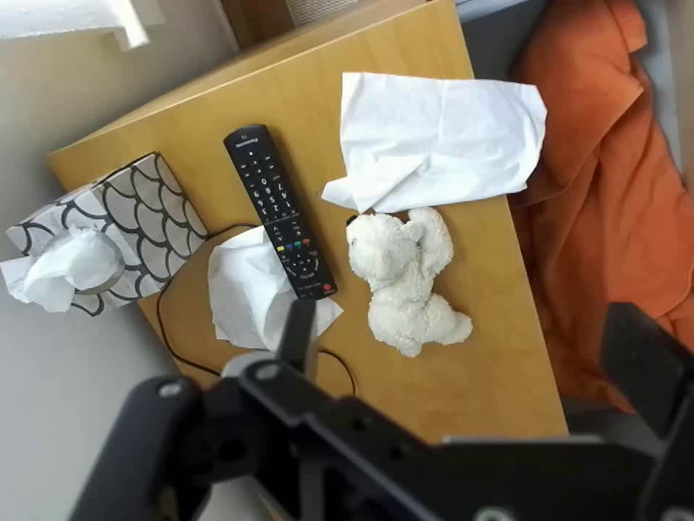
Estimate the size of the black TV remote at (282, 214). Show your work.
Actual size ≈ 21.5 cm
Edges: (241, 127), (321, 297)
Size in pixels = √((321 - 241)² + (297 - 127)²) = 188 px
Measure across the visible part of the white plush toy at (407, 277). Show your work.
Actual size ≈ 14.7 cm
Edges: (392, 215), (423, 343)
Size in pixels = √((423 - 392)² + (343 - 215)²) = 132 px
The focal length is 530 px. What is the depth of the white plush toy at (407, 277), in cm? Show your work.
Depth = focal length × actual size / size in pixels = 530 × 14.7 / 132 = 59.0 cm
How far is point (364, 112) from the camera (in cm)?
54.3
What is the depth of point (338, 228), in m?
0.609
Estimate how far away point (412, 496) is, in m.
0.072
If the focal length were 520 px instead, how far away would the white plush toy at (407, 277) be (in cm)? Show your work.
Depth = focal length × actual size / size in pixels = 520 × 14.7 / 132 = 57.9 cm
